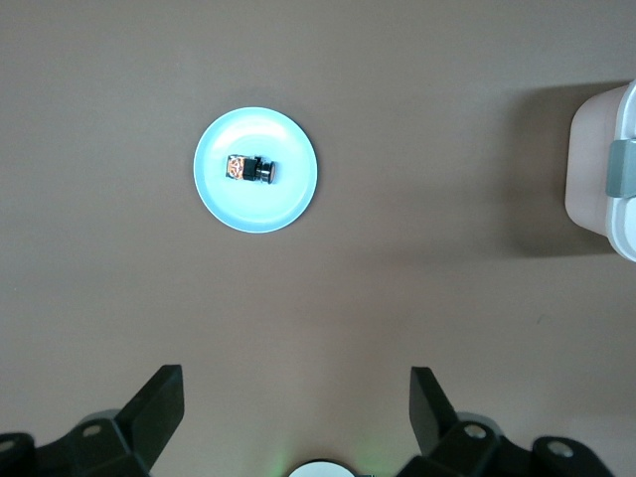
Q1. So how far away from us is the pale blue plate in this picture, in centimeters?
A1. 60.0 cm, roughly.

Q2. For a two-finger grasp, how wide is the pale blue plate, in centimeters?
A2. Approximately 18.3 cm.

